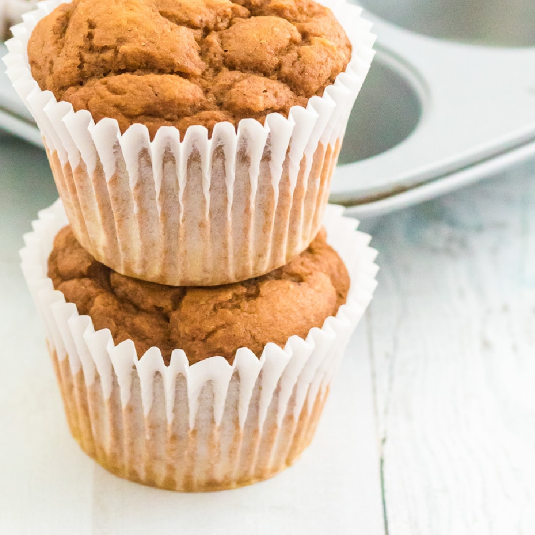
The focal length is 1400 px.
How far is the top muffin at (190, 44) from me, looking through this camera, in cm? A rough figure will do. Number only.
26
